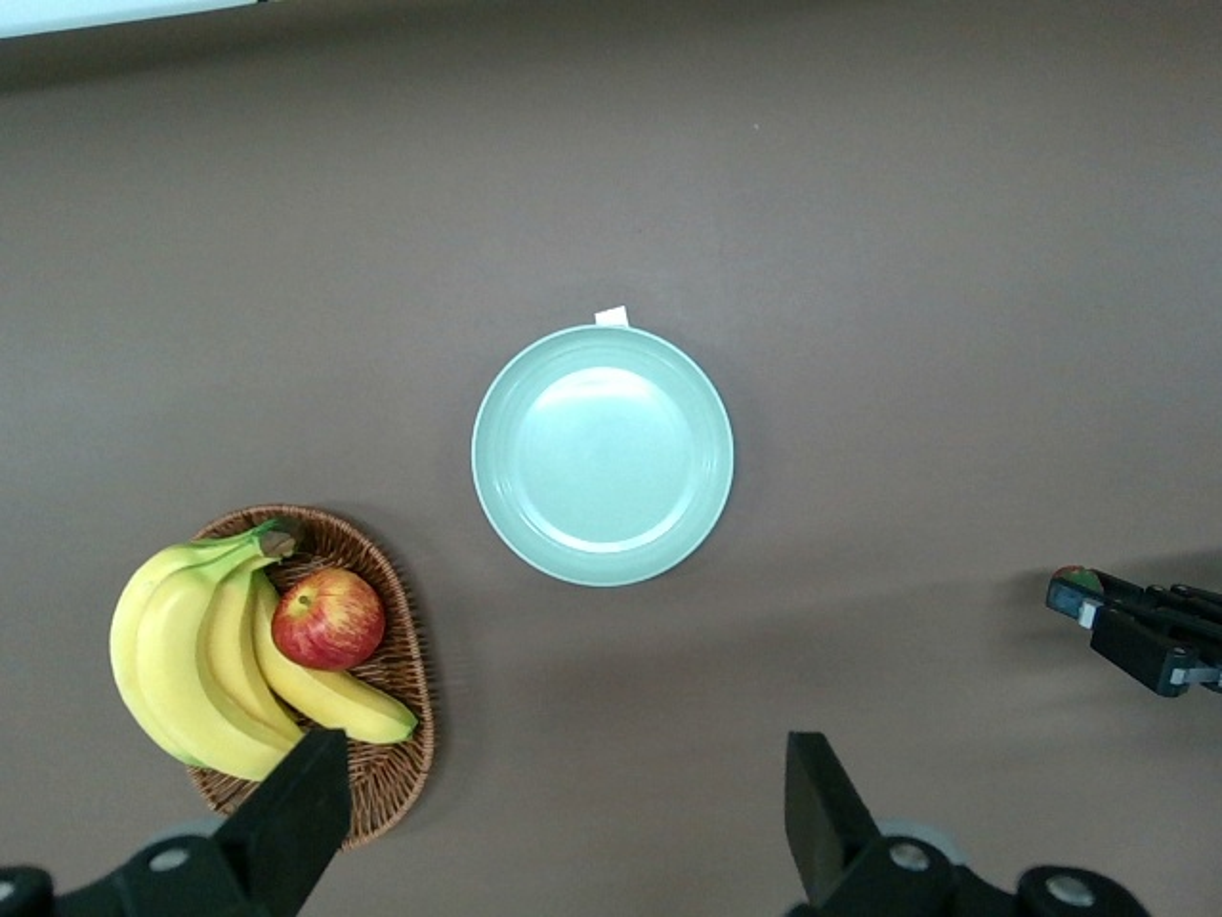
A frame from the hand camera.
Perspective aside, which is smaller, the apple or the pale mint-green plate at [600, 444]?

the apple

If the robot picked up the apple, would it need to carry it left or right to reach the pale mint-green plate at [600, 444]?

right

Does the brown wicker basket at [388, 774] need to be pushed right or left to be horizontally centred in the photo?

right

